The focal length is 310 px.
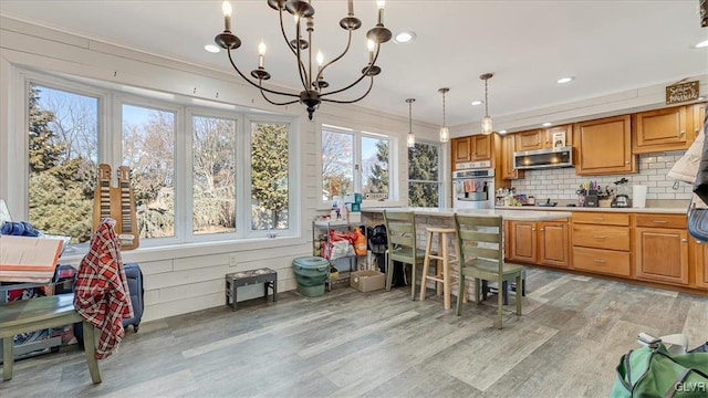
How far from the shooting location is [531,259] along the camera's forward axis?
15.7 feet

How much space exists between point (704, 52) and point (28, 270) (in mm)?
5374

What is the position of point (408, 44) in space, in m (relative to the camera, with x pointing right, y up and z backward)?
(0.48, 1.36, -2.78)

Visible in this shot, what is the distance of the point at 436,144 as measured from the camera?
19.2 feet

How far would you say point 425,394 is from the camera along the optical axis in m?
1.79

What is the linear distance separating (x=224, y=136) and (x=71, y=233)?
1.62m

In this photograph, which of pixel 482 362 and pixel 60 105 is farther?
pixel 60 105

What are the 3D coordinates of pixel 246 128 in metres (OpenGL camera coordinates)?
(-1.25, 0.81, -3.64)

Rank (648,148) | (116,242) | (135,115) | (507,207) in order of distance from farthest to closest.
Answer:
(507,207), (648,148), (135,115), (116,242)

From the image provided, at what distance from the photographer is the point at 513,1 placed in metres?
2.16

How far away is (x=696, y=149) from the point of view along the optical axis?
1045mm

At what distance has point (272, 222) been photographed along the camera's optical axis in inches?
151

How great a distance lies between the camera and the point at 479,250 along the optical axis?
2.76 metres

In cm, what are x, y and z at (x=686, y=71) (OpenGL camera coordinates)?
(357, 137, -338)

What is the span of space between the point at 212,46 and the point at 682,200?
225 inches

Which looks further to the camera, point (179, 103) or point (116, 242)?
point (179, 103)

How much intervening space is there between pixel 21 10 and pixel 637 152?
6348 millimetres

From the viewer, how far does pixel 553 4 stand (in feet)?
7.23

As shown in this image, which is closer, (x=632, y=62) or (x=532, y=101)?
(x=632, y=62)

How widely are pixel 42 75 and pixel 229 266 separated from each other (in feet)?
7.29

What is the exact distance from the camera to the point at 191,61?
305cm

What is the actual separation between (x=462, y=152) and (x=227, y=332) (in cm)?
478

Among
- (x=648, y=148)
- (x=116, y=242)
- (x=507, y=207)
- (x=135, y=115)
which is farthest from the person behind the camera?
(x=507, y=207)
